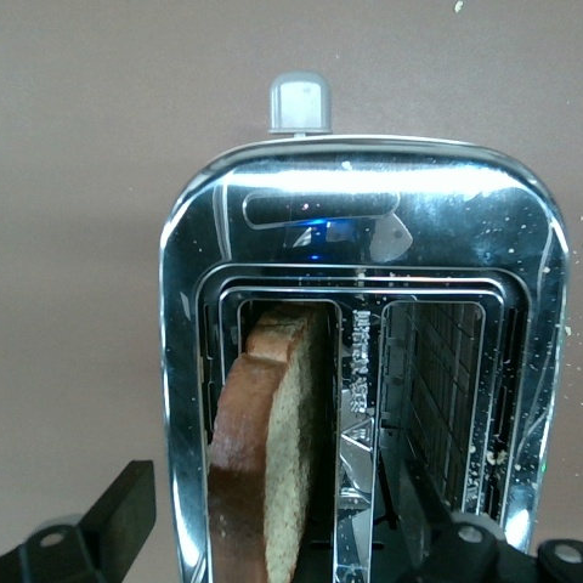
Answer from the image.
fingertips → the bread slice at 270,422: 1.1 in
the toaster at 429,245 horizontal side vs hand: Right
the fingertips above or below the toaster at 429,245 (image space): Below
